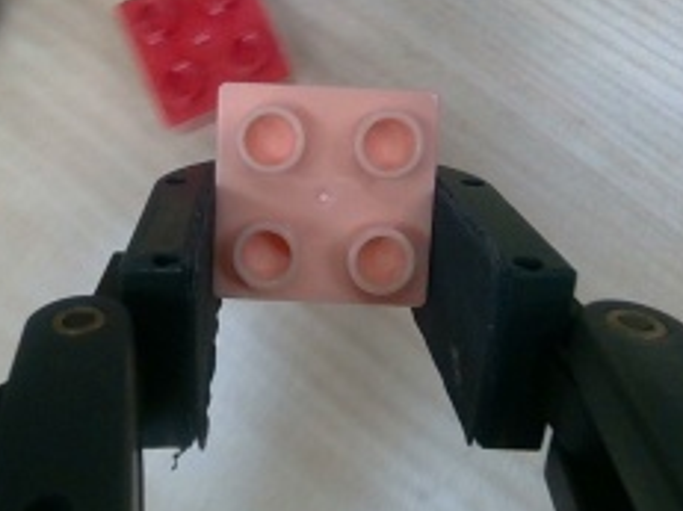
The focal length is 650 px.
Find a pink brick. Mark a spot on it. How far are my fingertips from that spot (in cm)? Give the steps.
Where the fingertips would meet: at (304, 225), depth ≈ 11.2 cm
Pink brick: at (326, 155), depth ≈ 10.1 cm
Ahead = object depth - fingertip depth = 10.1 - 11.2 = -1.1 cm
Right of the fingertips ≈ 0.3 cm
Down from the fingertips ≈ -1.2 cm
Total distance = sqrt(ahead^2 + right^2 + down^2) = sqrt((-1.1)^2 + 0.3^2 + (-1.2)^2) = 1.7 cm
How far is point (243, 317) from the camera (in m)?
0.165
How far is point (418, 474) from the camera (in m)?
0.160
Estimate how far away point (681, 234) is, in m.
0.155
